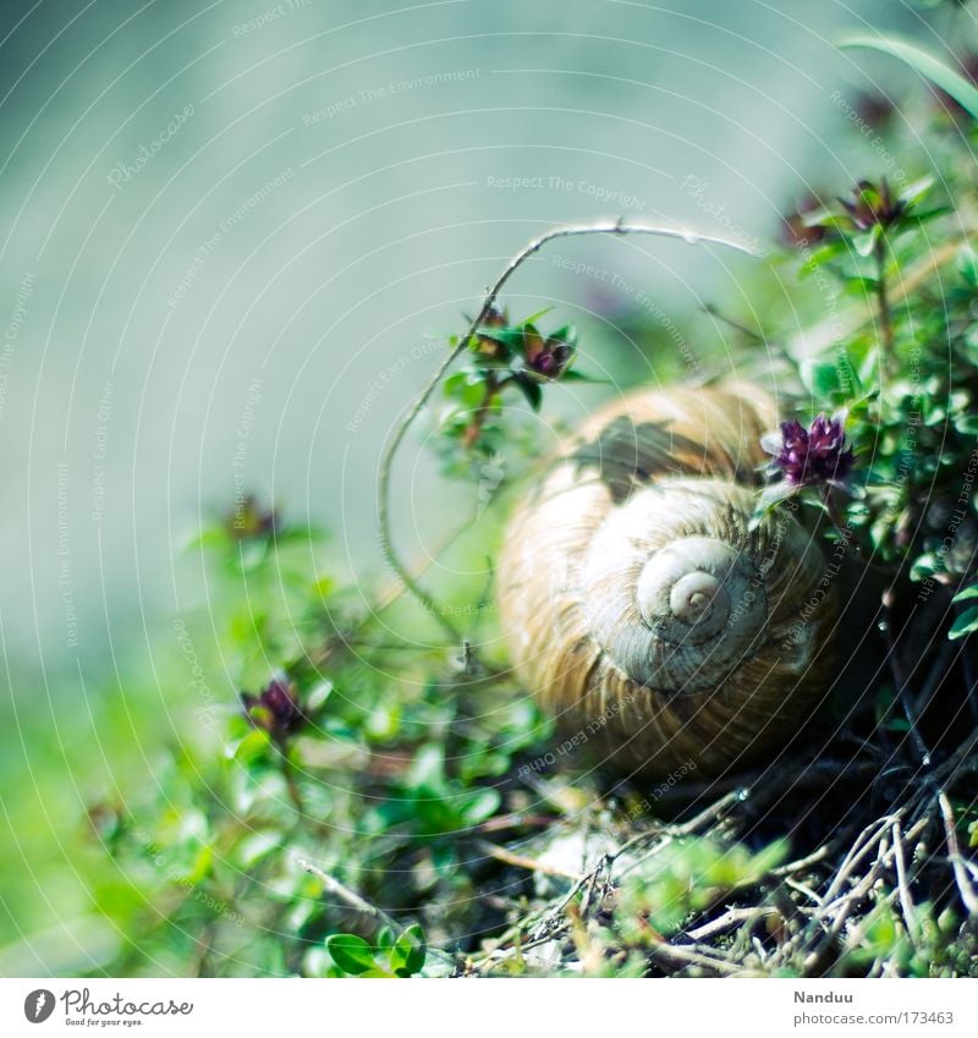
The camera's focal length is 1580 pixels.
(1) What's the camera's distance to the spot at 125,861?
[a] 0.054 m
[b] 0.351 m
[c] 0.100 m
[d] 0.187 m
Solution: d
(2) What's the depth to the snail shell?
[a] 0.632 m
[b] 0.078 m
[c] 0.156 m
[d] 0.315 m
Solution: c
(3) How far off is the spot at 374,144 from whoever took this picture?
[a] 1.053 m
[b] 2.279 m
[c] 0.486 m
[d] 0.225 m
Solution: d
(4) Report the depth value at the spot at 558,501.
[a] 0.168 m
[b] 0.288 m
[c] 0.492 m
Solution: a
(5) what depth is the spot at 796,671 at
[a] 0.160 m
[b] 0.262 m
Solution: a
(6) Please estimate how far the snail shell @ 666,587 lies from the spot at 125,861.
[a] 0.038 m
[b] 0.076 m
[c] 0.019 m
[d] 0.009 m
Solution: b
(7) I want to know how far the purple wildflower @ 812,452 is from the camera.
[a] 0.156 m
[b] 0.077 m
Solution: a
(8) Judging from the image, how far is the spot at 374,144 from the purple wildflower @ 812,452?
[a] 0.435 m
[b] 0.204 m
[c] 0.096 m
[d] 0.927 m
Solution: c
